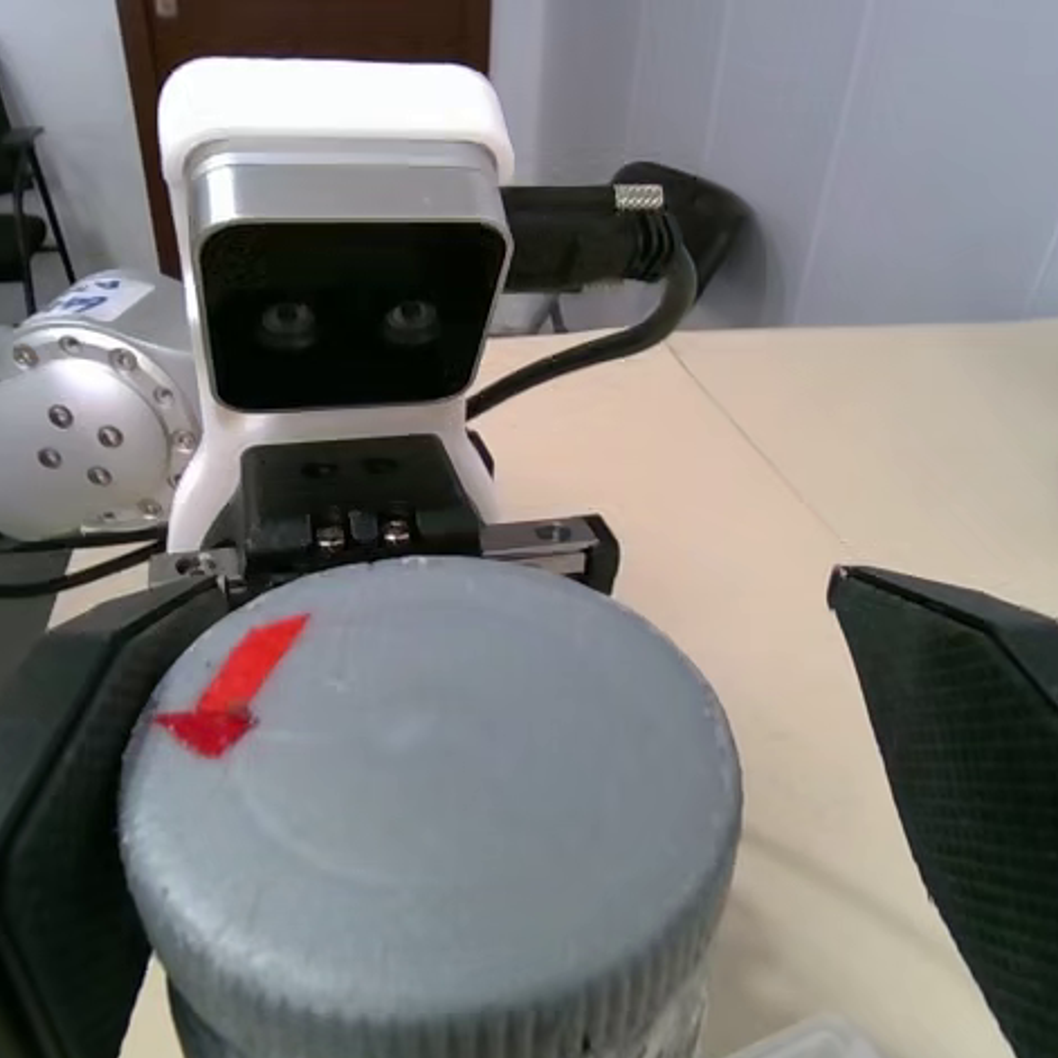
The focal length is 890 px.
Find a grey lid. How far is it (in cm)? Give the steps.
Pixel: (459, 854)
Endpoints: (122, 818), (737, 818)
Size in the image = 737 − 122 = 615 px
Real size ≈ 4.5 cm
Depth = focal length × real size / size in the image = 890 × 4.5 / 615 = 6.5 cm
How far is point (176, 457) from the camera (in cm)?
23.1
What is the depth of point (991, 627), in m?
0.074
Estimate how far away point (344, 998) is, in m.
0.055
